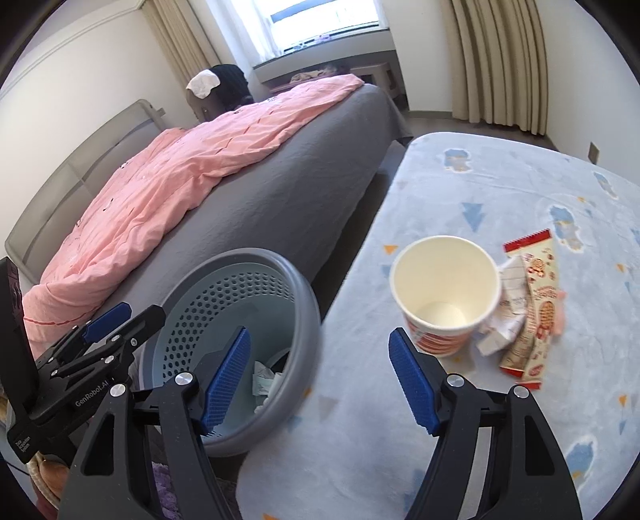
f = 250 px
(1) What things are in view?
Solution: A bed, a pink cover, curtains, a window, a grey bin, a paper cup, wrappers, a patterned cloth and black grippers are in view.
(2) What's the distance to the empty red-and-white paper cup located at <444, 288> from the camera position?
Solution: approx. 17.1cm
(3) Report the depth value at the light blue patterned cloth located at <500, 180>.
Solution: approx. 28.1cm
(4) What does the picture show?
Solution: Black grippers with blue pads are near a bin and a cloth-covered surface in a bedroom.
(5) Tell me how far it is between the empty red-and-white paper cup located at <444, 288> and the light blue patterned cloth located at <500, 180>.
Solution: approx. 25.6cm
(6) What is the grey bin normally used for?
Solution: Holding rubbish
